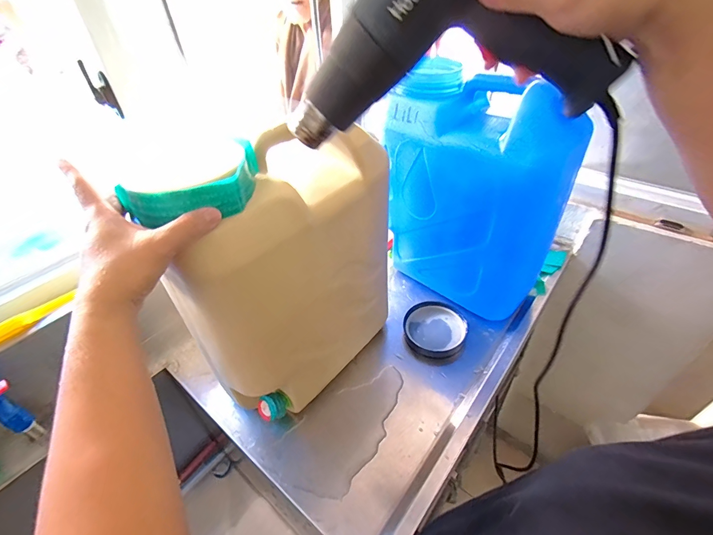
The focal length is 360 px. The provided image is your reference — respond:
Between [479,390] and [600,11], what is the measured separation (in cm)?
53.1

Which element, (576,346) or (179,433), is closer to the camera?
(179,433)

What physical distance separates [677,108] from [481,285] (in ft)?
1.440

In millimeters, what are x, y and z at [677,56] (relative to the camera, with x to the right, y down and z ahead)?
(214, -141, 237)

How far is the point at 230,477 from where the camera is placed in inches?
33.82

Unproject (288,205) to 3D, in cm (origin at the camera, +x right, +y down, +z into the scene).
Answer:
(-7.2, -6.5, 37.6)

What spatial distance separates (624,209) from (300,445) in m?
0.796

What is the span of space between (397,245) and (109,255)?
22.26 inches

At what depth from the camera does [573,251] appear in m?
0.852

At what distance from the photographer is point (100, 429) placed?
237 millimetres

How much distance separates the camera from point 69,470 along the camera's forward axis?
0.221 meters

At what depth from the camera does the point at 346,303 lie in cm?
52.2

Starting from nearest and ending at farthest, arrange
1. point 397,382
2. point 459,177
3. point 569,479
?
point 569,479, point 459,177, point 397,382

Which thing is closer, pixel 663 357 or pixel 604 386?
pixel 663 357

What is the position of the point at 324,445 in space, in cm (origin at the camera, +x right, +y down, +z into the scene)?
(-5.1, 27.8, 55.9)

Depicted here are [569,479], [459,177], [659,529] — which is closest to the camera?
[659,529]

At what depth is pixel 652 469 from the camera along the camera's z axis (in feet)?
0.707

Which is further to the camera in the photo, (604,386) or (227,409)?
(604,386)

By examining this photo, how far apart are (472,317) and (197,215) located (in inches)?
22.56

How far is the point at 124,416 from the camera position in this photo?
0.829 feet

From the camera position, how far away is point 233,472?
2.842 feet

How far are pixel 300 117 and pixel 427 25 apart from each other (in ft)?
0.420

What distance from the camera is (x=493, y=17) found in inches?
9.93
